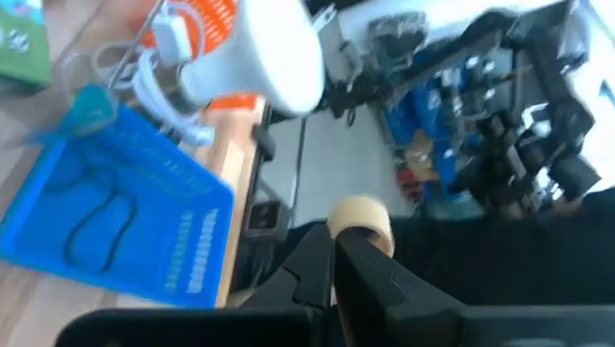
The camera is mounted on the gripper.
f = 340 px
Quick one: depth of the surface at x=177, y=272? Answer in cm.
28.7 centimeters
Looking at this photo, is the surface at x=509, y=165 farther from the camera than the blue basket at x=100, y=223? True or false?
True
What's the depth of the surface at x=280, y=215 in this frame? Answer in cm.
40.2 centimeters
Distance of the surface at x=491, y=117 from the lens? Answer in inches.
25.1 inches
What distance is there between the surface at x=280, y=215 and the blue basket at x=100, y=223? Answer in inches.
7.7 inches
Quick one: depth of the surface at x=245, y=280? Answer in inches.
15.4 inches
